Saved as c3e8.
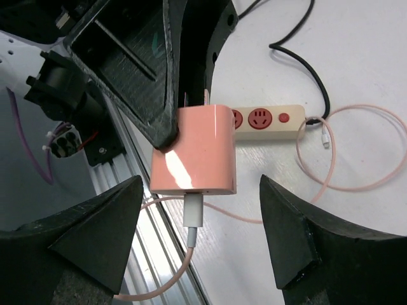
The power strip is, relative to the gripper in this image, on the right.
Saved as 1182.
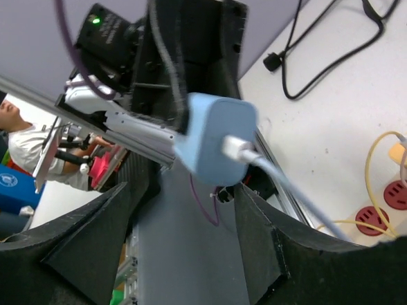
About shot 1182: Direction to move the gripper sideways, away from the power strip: left.
